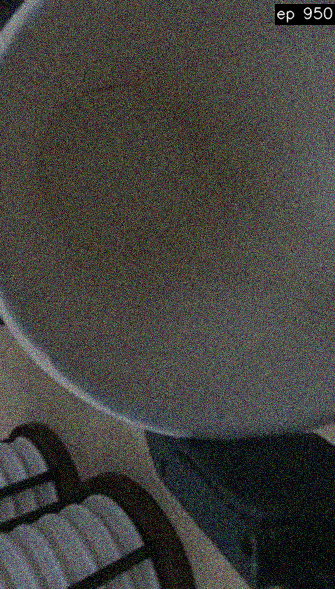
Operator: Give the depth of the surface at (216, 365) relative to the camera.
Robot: Depth: 8.9 cm.
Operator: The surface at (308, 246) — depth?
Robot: 10.0 cm.
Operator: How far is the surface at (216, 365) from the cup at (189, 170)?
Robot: Somewhere around 7.6 cm.
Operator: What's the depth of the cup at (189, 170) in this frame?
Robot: 14.6 cm, roughly.
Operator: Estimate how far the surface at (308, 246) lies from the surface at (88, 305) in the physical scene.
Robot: My estimate is 4.5 cm.
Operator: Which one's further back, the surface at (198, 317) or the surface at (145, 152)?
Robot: That would be the surface at (145, 152).
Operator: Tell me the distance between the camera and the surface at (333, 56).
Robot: 8.4 cm from the camera.
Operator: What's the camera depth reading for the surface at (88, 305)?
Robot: Roughly 9.2 cm from the viewpoint.
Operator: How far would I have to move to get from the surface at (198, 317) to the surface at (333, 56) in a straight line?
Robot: It comes to 5.3 cm.
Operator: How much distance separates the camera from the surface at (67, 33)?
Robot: The depth is 6.9 cm.
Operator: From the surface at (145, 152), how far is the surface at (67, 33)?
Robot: Around 7.0 cm, point to point.
